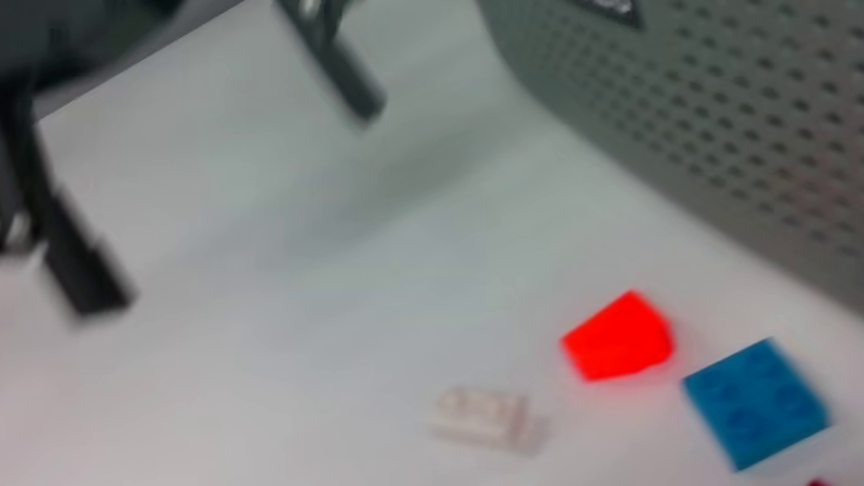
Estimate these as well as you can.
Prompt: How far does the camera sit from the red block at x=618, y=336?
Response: approximately 303 millimetres

